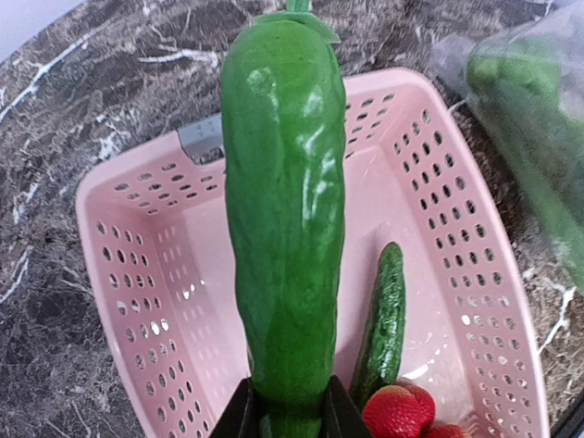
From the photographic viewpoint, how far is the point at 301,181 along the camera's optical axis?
65 millimetres

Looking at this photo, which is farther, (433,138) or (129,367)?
(433,138)

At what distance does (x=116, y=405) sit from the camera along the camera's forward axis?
0.192 meters

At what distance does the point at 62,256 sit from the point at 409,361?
28.7 centimetres

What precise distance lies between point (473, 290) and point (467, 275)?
1.1 cm

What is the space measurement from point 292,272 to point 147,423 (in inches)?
4.75

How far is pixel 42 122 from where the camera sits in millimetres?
238

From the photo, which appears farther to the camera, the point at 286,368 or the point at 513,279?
the point at 513,279

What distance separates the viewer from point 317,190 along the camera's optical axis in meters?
0.066

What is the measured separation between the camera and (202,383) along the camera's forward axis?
0.199m

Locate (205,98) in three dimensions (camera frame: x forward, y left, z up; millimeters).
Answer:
(247, 73, 101)

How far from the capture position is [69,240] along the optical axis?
21.7 centimetres

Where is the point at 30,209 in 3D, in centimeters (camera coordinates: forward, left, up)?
(22.0, 23.8, 0.9)

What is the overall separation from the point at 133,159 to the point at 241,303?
0.110m

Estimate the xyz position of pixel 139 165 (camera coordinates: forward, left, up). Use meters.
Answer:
(0.147, 0.077, 0.027)

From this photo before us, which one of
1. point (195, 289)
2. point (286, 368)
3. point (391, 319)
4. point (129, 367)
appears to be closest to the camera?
point (286, 368)

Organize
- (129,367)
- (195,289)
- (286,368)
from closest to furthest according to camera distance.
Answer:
(286,368) < (129,367) < (195,289)

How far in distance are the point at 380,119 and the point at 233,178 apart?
15.9 cm

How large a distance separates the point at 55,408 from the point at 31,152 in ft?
0.785

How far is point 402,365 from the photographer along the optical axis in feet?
0.679

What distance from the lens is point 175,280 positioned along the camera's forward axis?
0.696 ft

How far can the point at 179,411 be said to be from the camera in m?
0.152

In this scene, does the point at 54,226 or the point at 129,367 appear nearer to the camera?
the point at 129,367
